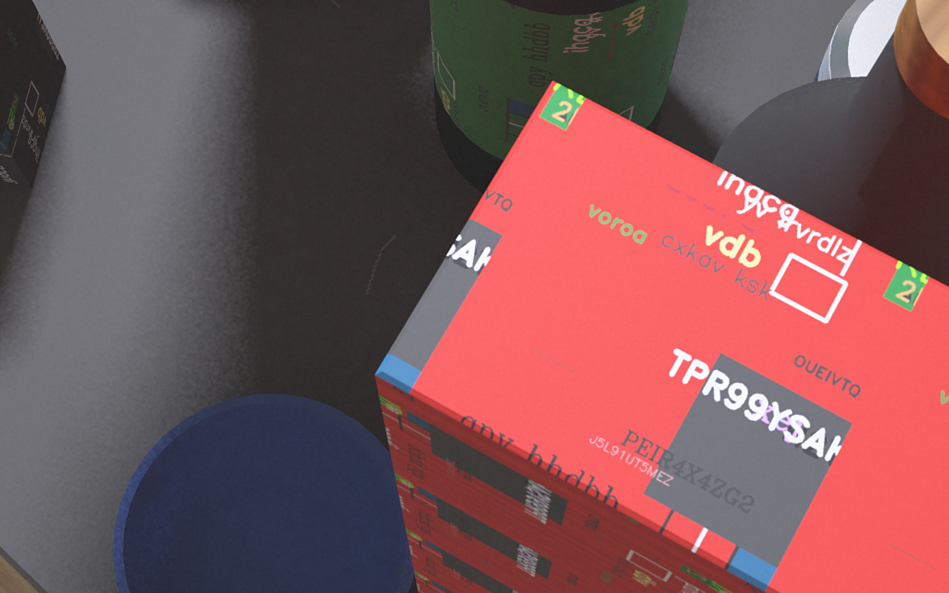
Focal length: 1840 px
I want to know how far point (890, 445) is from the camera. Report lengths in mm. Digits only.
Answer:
259
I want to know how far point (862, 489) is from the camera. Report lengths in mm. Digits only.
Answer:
257
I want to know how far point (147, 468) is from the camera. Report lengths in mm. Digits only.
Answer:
556
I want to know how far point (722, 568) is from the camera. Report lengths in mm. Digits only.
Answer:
254
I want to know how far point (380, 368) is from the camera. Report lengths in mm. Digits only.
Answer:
262
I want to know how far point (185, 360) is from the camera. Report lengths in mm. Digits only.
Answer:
601
